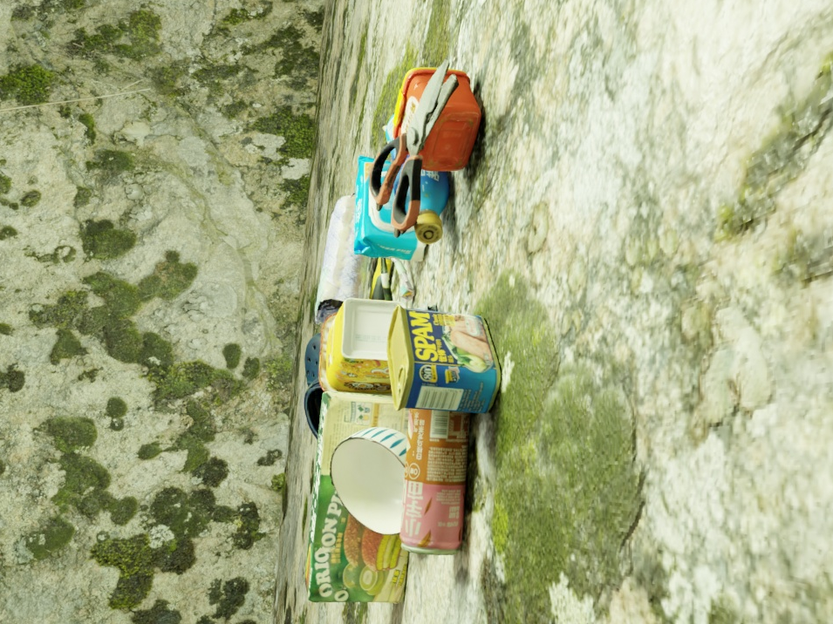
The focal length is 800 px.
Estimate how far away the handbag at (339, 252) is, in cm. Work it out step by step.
Edge pixels: (350, 195), (334, 312)
Real size ~ 18.8 cm
Apparent size = sqrt((350 - 334)**2 + (312 - 195)**2) = 118 px
Distance = focal length * real size / apparent size = 800 * 18.8 / 118 = 127.5 cm
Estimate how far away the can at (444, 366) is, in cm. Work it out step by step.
Edge pixels: (388, 362), (499, 362)
Real size ~ 9.9 cm
Apparent size = 499 - 388 = 111 px
Distance = focal length * real size / apparent size = 800 * 9.9 / 111 = 71.4 cm
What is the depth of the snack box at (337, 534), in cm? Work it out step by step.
Edge pixels: (359, 394), (355, 601)
Real size ~ 24.5 cm
Apparent size = sqrt((359 - 355)**2 + (601 - 394)**2) = 207 px
Distance = focal length * real size / apparent size = 800 * 24.5 / 207 = 94.7 cm
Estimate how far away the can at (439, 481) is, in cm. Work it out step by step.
Edge pixels: (440, 410), (430, 554)
Real size ~ 13.3 cm
Apparent size = sqrt((440 - 430)**2 + (554 - 410)**2) = 144 px
Distance = focal length * real size / apparent size = 800 * 13.3 / 144 = 73.9 cm
